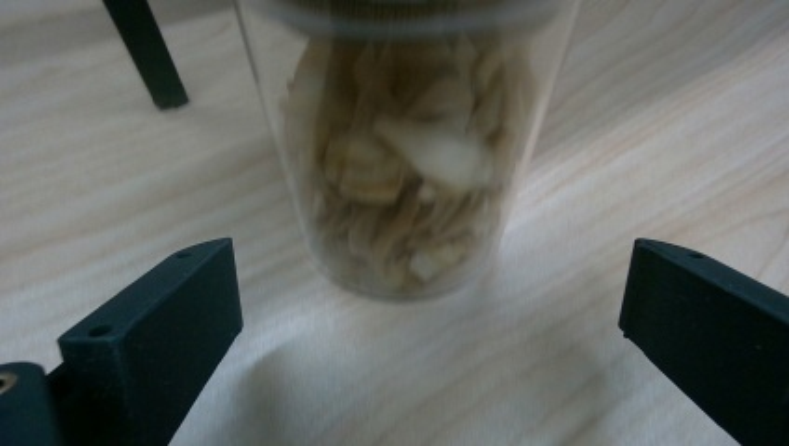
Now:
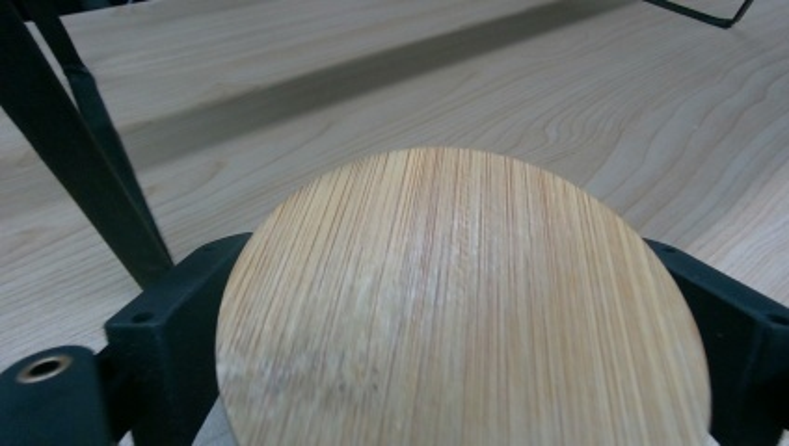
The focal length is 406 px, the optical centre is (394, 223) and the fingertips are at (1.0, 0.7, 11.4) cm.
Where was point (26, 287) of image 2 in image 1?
[48, 104]
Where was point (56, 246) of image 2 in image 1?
[75, 78]
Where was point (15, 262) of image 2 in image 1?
[38, 89]
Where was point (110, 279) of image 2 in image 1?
[124, 100]
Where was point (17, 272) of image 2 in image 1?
[40, 95]
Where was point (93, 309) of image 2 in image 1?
[108, 121]
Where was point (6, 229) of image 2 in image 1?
[28, 67]
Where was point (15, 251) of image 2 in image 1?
[38, 81]
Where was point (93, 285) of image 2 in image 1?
[108, 105]
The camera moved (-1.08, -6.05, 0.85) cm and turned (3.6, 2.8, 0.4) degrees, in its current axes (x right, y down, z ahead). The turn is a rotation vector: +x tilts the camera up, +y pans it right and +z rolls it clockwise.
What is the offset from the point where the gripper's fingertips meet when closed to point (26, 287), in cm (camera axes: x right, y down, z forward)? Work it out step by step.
Match in image 1: (48, 104)
Lens distortion: small
With the camera's turn undone = (48, 104) rotated by (-3.6, -2.8, -0.4) degrees = (18, 129)
Disparity in y = 129 - 287 = -158 px
Pixels from centre = 129 - 223 = -94 px
Depth = (focal length · move down - pixels from centre · move ahead) / disparity = (406 · (-6.05) - (-94) · 0.85) / (-158) = (-2456.3 - (-79.9)) / (-158) = -2376.4 / (-158) = 15.0 cm
Right of the camera ≈ -13.8 cm
Down from the camera ≈ 2.4 cm
From the fingertips = (right, down, depth) - fingertips = (-13.8, 2.4, 15.0) - (1.0, 0.7, 11.4) = (-14.8, 1.7, 3.6) cm
Between the fingers? no
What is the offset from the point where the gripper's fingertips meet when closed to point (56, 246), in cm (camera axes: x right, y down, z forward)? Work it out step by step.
Match in image 1: (75, 78)
Lens distortion: small
With the camera's turn undone = (75, 78) rotated by (-3.6, -2.8, -0.4) degrees = (48, 103)
Disparity in y = 103 - 246 = -143 px
Pixels from centre = 103 - 223 = -120 px
Depth = (focal length · move down - pixels from centre · move ahead) / disparity = (406 · (-6.05) - (-120) · 0.85) / (-143) = (-2456.3 - (-102)) / (-143) = -2354.3 / (-143) = 16.5 cm
Right of the camera ≈ -13.9 cm
Down from the camera ≈ 0.9 cm
From the fingertips = (right, down, depth) - fingertips = (-13.9, 0.9, 16.5) - (1.0, 0.7, 11.4) = (-14.9, 0.2, 5.1) cm
Between the fingers? no
